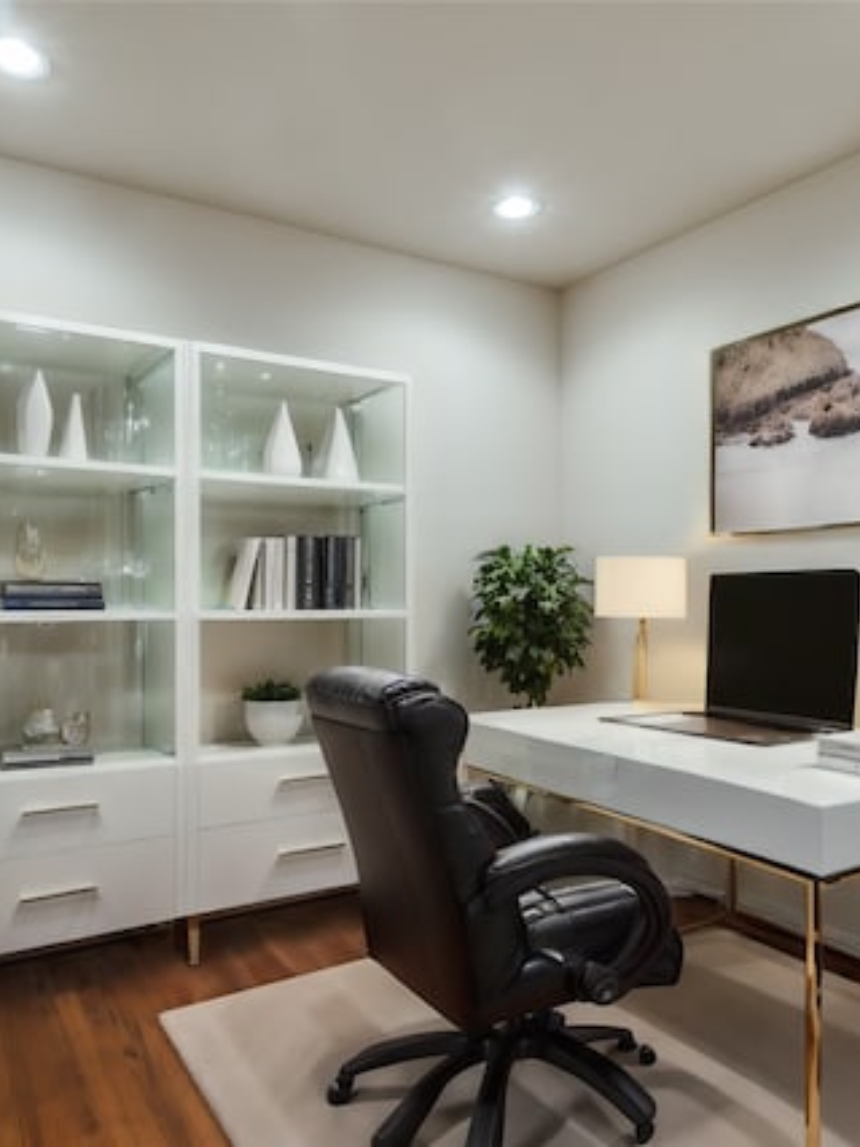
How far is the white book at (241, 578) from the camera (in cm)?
311.7
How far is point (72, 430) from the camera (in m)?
2.814
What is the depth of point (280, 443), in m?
3.197
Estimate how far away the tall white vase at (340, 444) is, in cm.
331.1
